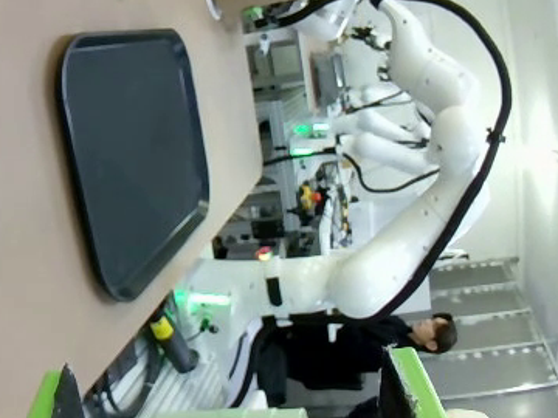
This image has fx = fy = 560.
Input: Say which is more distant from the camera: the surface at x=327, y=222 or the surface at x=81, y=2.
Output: surface at x=327, y=222
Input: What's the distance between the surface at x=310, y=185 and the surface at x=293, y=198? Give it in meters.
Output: 0.18
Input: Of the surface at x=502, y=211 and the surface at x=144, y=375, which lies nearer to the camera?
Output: surface at x=144, y=375
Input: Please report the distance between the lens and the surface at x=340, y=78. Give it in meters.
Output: 2.61
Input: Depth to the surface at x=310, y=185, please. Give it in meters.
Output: 2.71
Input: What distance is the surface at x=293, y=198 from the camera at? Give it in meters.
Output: 2.56
